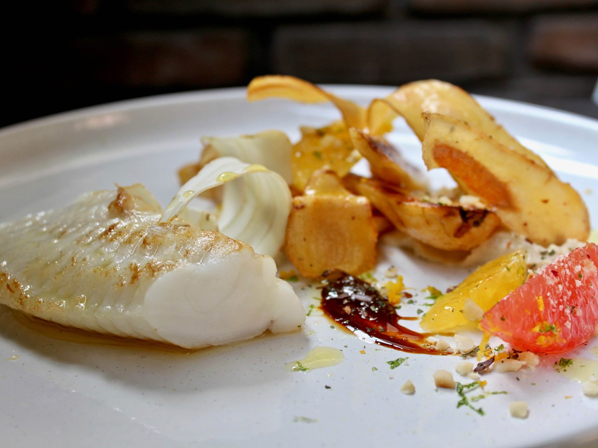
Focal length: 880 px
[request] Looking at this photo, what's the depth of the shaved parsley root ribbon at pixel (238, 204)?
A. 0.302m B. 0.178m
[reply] A
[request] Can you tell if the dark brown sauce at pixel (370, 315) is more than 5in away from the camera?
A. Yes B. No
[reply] A
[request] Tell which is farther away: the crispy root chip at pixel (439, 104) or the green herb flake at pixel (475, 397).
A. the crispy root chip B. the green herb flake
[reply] A
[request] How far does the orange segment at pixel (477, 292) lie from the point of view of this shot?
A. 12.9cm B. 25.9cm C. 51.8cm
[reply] B
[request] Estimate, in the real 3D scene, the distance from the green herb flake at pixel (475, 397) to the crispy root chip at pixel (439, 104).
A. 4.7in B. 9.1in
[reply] A
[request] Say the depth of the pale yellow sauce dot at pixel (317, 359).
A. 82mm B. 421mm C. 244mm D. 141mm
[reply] C
